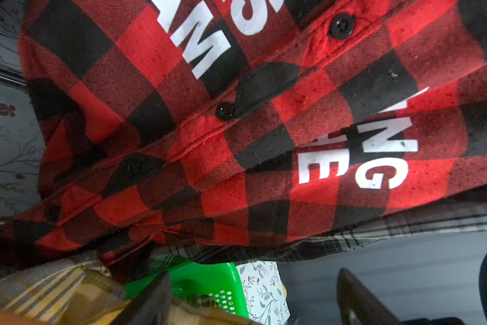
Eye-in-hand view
In its own frame, the gripper should go toward the red shirt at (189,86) by 49 millimeters left and 68 millimeters up.
In the gripper's forward direction, the gap from the tips to the red shirt measures 105 millimeters.
